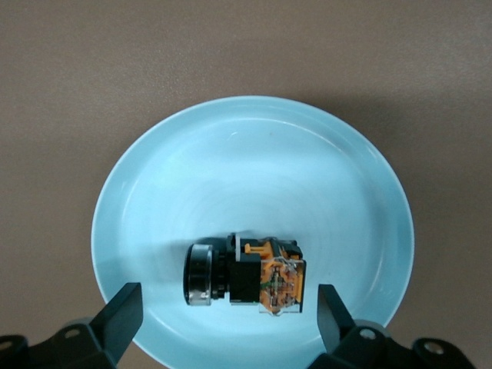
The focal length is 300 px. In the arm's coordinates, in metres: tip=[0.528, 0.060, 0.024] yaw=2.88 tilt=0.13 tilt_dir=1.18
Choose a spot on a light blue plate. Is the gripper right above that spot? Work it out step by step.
Light blue plate: at (254, 170)
Where the gripper would land: (229, 300)
Offset right in the picture ≈ 0.015 m
Offset up in the picture ≈ 0.068 m
Picture right, in the arm's axes = (cos(yaw), sin(yaw)) = (cos(2.88), sin(2.88)) = (-0.966, 0.259)
Picture up, in the arm's axes = (-sin(yaw), cos(yaw)) = (-0.259, -0.966)
Move = offset right × picture right + offset up × picture up = 0.015 × (-0.966, 0.259) + 0.068 × (-0.259, -0.966) = (-0.032, -0.062) m
Target = tip + move = (0.528, 0.060) + (-0.032, -0.062) = (0.496, -0.002) m
Length of the move = √((-0.032)² + (-0.062)²) = 0.070 m
Lined up (within 0.02 m)? 0.070 ≥ 0.02, so no
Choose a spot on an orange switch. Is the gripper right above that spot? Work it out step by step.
Orange switch: at (265, 276)
Where the gripper would land: (229, 300)
Offset right in the picture ≈ 0.020 m
Offset up in the picture ≈ 0.014 m
Picture right, in the arm's axes = (cos(yaw), sin(yaw)) = (cos(2.88), sin(2.88)) = (-0.966, 0.259)
Picture up, in the arm's axes = (-sin(yaw), cos(yaw)) = (-0.259, -0.966)
Move = offset right × picture right + offset up × picture up = 0.020 × (-0.966, 0.259) + 0.014 × (-0.259, -0.966) = (-0.023, -0.008) m
Target = tip + move = (0.528, 0.060) + (-0.023, -0.008) = (0.505, 0.052) m
Length of the move = √((-0.023)² + (-0.008)²) = 0.024 m
Lined up (within 0.02 m)? 0.024 ≥ 0.02, so no
